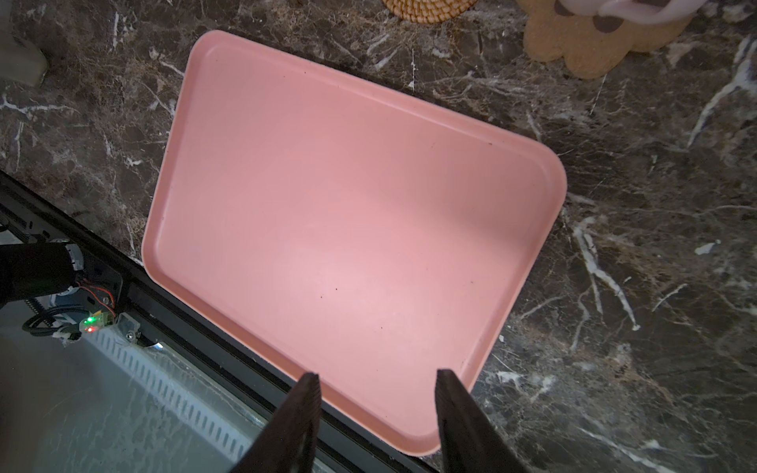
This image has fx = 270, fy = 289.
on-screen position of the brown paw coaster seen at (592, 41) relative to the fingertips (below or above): above
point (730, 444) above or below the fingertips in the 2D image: below
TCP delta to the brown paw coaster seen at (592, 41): 6.2 inches to the right; 4.7 inches up; 6.6 inches forward
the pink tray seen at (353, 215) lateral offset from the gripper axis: 0.8 inches to the left
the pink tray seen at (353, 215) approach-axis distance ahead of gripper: 6.7 inches
